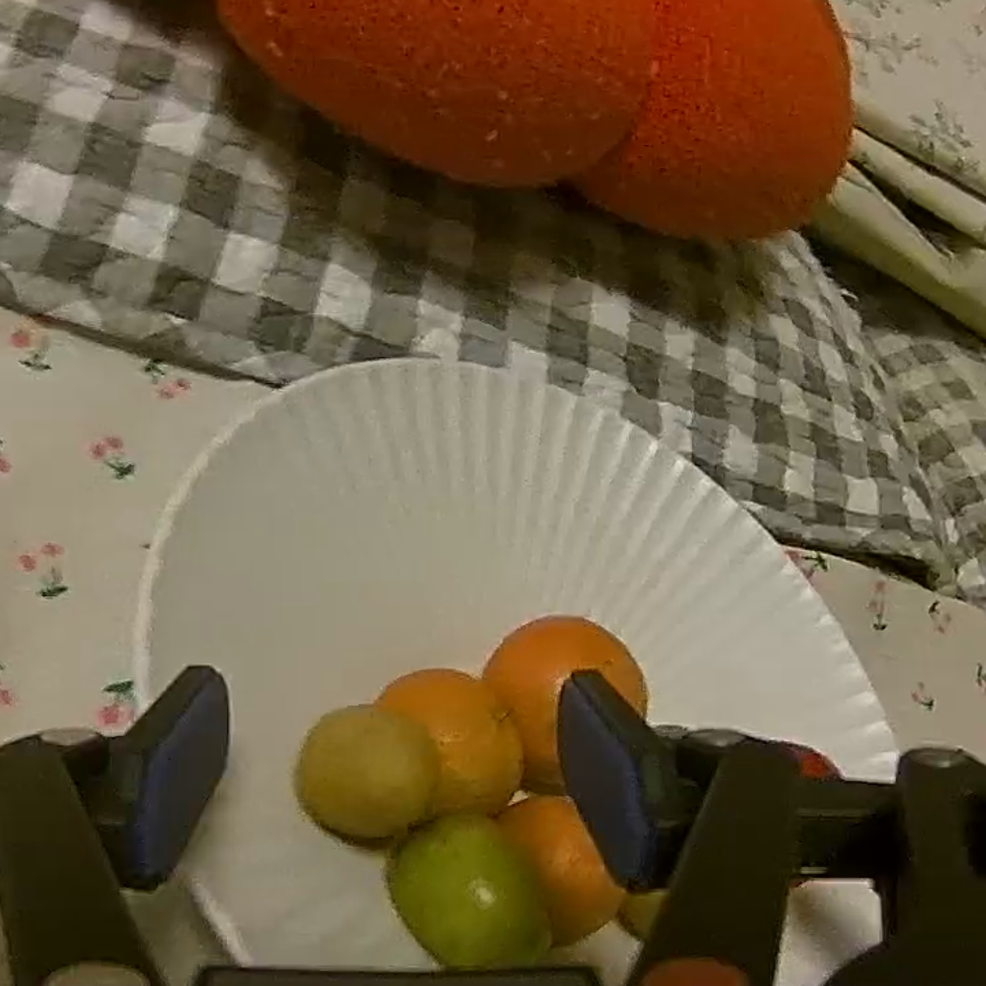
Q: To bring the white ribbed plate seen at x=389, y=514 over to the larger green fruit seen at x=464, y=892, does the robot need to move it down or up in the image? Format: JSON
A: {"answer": "down"}
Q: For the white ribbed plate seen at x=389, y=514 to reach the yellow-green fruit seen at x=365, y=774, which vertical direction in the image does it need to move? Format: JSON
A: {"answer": "down"}
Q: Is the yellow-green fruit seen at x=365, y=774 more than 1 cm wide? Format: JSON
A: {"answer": true}
